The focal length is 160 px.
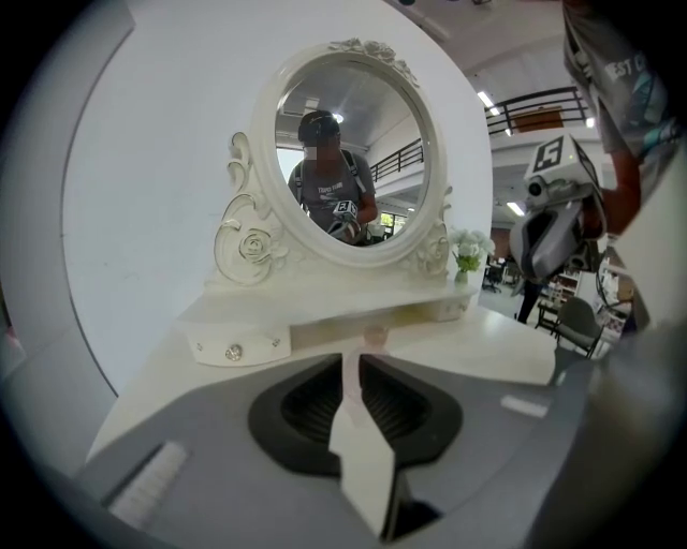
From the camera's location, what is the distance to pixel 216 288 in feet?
0.933

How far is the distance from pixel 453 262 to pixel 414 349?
41.0 cm

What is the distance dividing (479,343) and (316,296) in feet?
1.353

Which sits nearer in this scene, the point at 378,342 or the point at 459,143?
the point at 378,342

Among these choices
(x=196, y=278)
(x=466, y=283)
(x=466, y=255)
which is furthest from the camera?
(x=466, y=283)

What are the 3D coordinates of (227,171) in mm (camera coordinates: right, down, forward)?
(-233, -200, 241)

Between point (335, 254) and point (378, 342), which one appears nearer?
point (378, 342)

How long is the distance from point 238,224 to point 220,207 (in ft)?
0.172

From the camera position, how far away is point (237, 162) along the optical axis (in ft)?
0.789

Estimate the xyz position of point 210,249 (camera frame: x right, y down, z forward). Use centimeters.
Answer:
(-27.2, -4.8, 26.7)

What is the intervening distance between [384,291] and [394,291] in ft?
0.091

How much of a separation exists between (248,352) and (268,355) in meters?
0.035

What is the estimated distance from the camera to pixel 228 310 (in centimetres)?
23.7

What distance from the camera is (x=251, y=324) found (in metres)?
0.222

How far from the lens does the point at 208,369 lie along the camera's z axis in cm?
19.6

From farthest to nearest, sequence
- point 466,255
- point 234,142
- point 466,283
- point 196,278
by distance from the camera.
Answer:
1. point 466,283
2. point 466,255
3. point 196,278
4. point 234,142

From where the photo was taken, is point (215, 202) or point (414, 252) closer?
point (215, 202)

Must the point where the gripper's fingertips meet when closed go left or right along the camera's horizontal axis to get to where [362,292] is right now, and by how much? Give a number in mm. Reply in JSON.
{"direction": "right", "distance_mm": 29}

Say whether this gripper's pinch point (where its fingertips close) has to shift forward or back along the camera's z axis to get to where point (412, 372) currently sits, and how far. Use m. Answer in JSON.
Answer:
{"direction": "back", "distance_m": 0.039}

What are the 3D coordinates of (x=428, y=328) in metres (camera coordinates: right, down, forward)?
(0.219, 0.148, 0.393)

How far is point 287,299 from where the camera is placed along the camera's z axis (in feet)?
1.002

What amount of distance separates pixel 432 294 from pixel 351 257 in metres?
0.231

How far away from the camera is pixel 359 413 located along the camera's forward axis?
17.6 centimetres

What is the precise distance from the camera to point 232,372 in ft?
0.674

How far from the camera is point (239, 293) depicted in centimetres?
30.1

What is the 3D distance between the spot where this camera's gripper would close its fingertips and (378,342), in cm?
9.3

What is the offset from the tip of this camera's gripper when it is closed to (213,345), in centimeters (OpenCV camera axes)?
(-21.6, 6.0, 8.7)
